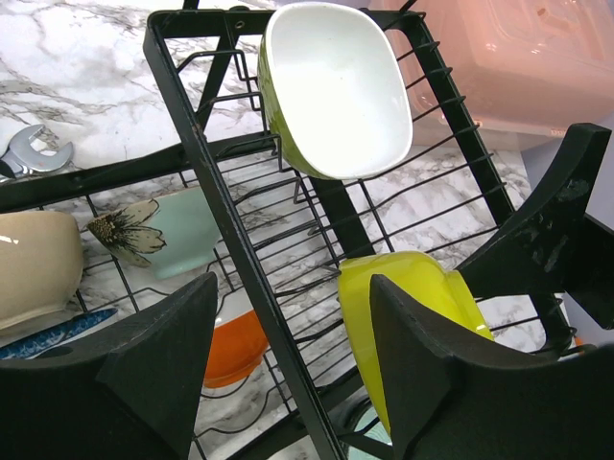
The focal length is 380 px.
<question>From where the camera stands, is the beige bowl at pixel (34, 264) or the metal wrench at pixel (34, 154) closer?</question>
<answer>The beige bowl</answer>
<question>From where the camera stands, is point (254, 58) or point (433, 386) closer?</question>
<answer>Point (433, 386)</answer>
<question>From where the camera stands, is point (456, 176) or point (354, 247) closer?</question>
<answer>Point (354, 247)</answer>
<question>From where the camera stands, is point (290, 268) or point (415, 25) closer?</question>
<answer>Point (415, 25)</answer>
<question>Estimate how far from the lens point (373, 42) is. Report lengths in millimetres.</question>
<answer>242 mm</answer>
